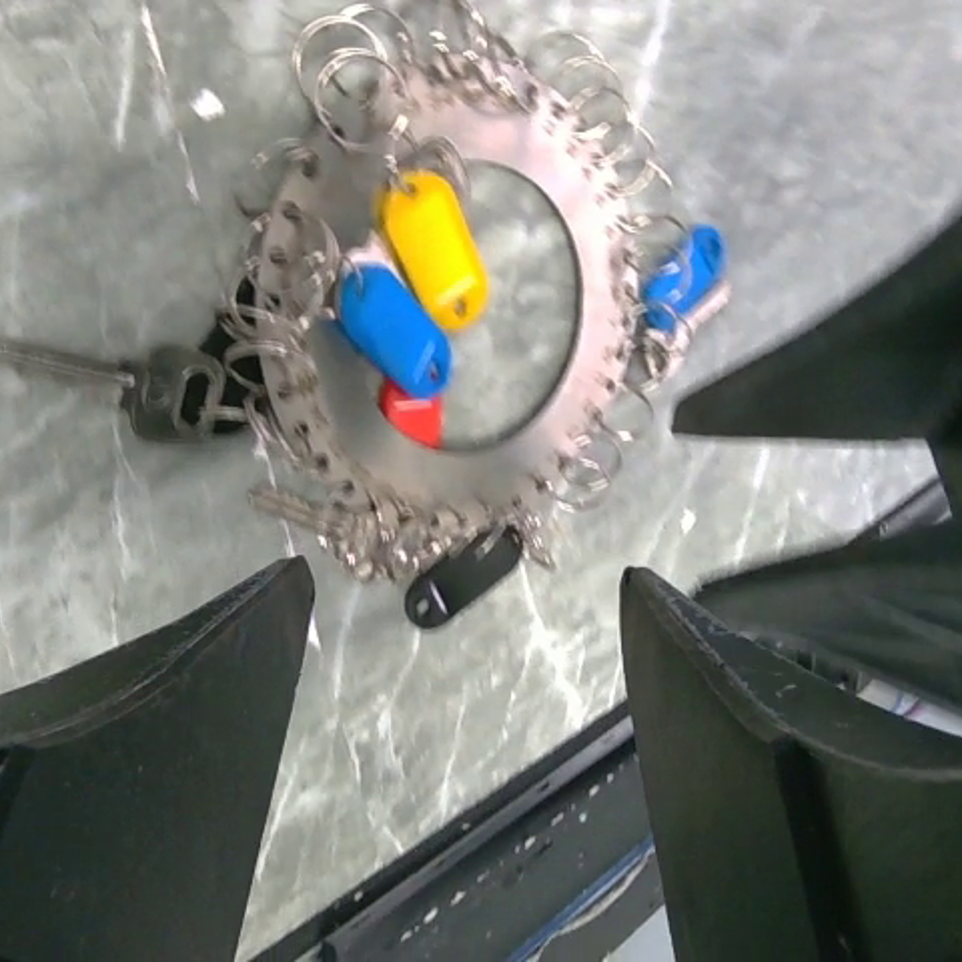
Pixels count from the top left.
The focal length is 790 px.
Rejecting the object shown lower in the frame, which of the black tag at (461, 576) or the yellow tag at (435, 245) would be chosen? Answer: The yellow tag
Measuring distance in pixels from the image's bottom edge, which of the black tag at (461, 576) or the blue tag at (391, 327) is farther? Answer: The blue tag
